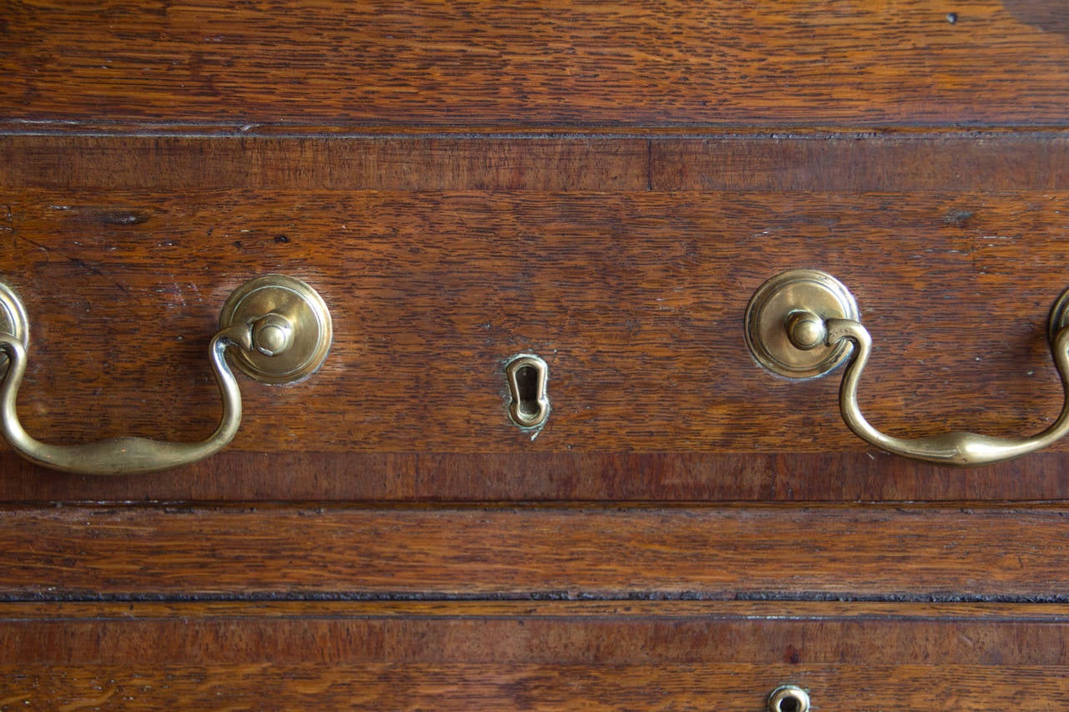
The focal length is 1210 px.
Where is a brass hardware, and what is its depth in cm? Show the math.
Position in the image: (793, 320)
Edges: (774, 372), (821, 271)
Span in pixels = √((821 - 774)² + (372 - 271)²) = 111 px
Actual span ≈ 3.6 cm
Distance from the camera = focal length × actual span / span in pixels = 1210 × 3.6 / 111 = 39.2 cm
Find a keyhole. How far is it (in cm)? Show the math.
Position in the image: (527, 391)
Edges: (525, 354), (530, 426)
Span in pixels = √((530 - 525)² + (426 - 354)²) = 72 px
Actual span ≈ 2.4 cm
Distance from the camera = focal length × actual span / span in pixels = 1210 × 2.4 / 72 = 40.3 cm
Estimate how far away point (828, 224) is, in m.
0.40
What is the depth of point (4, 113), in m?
0.39
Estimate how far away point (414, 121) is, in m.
0.40
